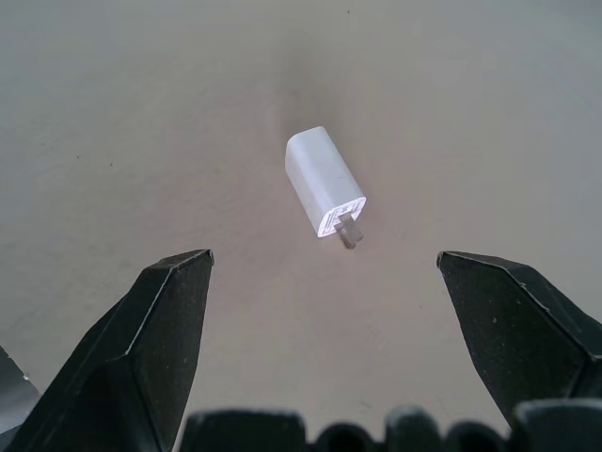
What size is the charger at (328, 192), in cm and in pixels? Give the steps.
Physical size ≈ 6.9 cm
Edge pixels: (297, 133), (355, 243)
Size in the image = √((355 - 297)² + (243 - 133)²) = 124 px
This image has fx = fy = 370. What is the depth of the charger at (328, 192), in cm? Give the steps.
Depth = focal length × physical size / size in the image = 370 × 6.9 / 124 = 20.6 cm
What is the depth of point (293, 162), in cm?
20.8
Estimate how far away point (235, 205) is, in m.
0.215
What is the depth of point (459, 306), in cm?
9.3
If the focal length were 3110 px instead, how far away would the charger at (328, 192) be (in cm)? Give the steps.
Depth = focal length × physical size / size in the image = 3110 × 6.9 / 124 = 173.1 cm
